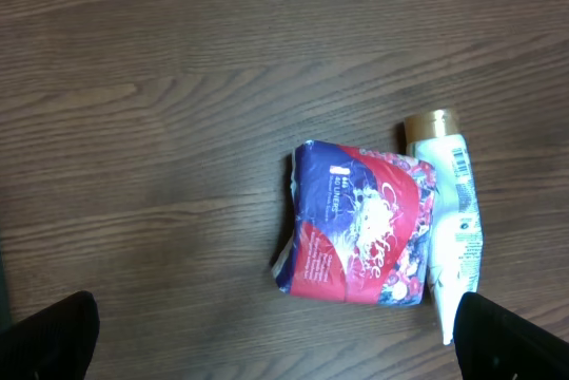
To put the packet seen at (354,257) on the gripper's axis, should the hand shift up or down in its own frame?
down
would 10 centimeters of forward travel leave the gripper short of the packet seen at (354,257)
Yep
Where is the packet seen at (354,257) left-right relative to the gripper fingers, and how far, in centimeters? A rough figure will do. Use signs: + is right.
7
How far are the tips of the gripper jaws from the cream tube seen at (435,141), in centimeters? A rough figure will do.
27
